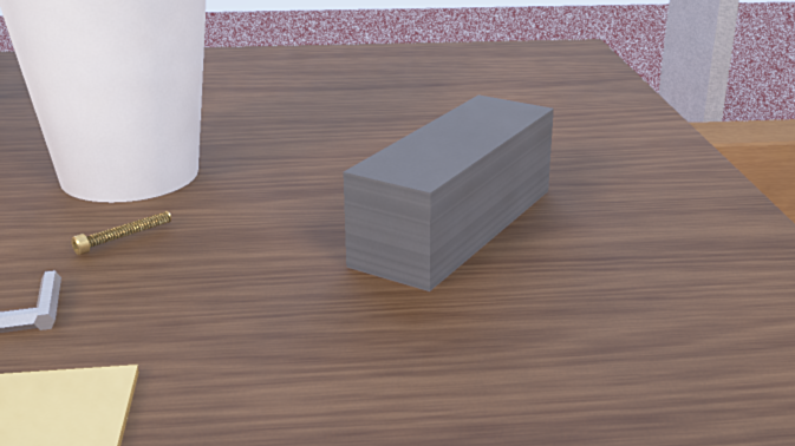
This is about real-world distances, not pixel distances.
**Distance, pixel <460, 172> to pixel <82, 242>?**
0.122 metres

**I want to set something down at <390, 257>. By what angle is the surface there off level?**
90 deg

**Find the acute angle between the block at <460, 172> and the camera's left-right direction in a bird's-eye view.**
58 deg

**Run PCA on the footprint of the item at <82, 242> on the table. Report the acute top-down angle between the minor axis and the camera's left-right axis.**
49 deg

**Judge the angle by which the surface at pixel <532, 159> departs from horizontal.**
90 deg

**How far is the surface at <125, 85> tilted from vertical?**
8 deg

